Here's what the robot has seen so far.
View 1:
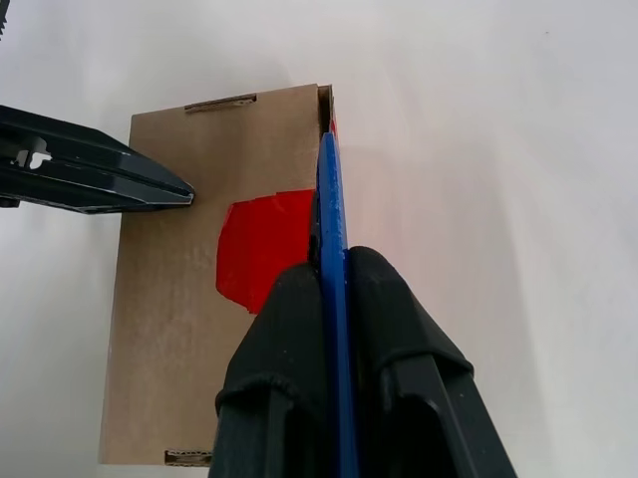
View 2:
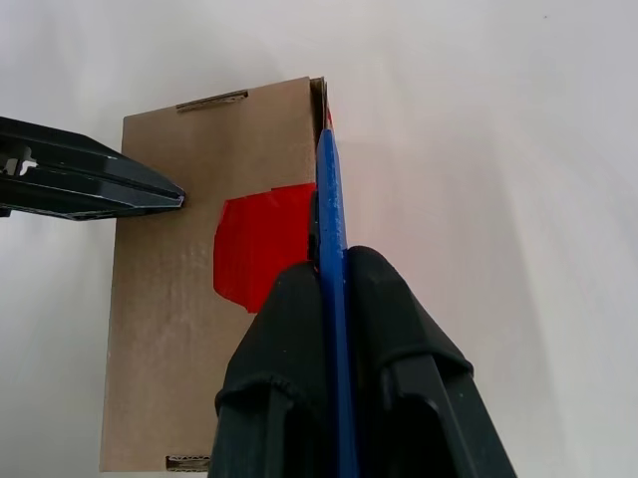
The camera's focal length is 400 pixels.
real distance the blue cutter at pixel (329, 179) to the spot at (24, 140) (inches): 4.1
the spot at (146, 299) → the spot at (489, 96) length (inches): 7.5
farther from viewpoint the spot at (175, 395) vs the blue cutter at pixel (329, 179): spot at (175, 395)
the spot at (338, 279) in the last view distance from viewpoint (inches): 3.1
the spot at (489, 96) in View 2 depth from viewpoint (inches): 8.0
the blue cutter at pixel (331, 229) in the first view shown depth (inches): 3.4
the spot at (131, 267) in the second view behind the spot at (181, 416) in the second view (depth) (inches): 0.9
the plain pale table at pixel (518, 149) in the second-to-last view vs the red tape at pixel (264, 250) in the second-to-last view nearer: red tape
